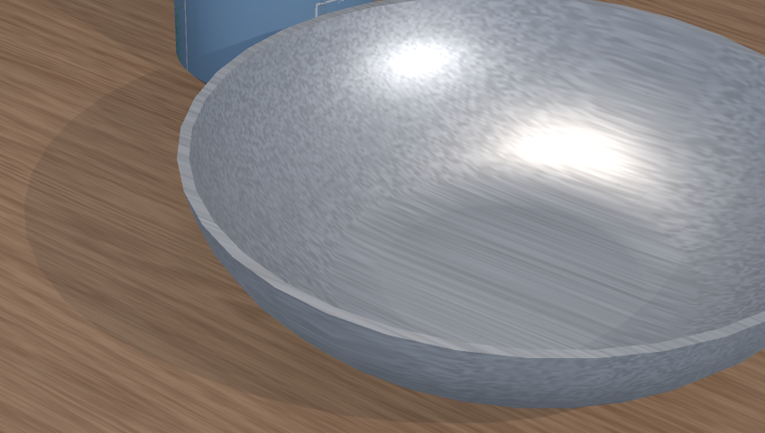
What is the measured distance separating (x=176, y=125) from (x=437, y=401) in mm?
151

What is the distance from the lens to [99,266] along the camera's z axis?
0.496 m

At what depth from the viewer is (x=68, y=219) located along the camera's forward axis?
0.515 metres

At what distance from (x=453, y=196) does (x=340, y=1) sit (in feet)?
0.248

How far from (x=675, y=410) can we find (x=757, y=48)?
19.8cm

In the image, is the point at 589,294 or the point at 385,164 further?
the point at 385,164

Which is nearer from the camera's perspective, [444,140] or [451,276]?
[451,276]

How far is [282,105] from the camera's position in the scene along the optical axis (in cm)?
51.4

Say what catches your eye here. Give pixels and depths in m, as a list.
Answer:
- bowl (493, 195): 0.524 m

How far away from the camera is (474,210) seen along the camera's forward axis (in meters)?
0.517

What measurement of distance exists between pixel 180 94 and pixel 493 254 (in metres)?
0.130

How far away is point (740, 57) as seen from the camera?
515 mm

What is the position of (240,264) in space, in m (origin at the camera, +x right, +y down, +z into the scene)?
(-0.033, 0.011, 0.422)

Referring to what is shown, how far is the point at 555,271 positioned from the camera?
49.4 cm

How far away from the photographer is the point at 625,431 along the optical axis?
44.5cm

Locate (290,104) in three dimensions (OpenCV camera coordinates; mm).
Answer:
(-26, -32, 516)

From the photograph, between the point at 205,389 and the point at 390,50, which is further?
the point at 390,50

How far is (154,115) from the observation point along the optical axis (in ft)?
1.850
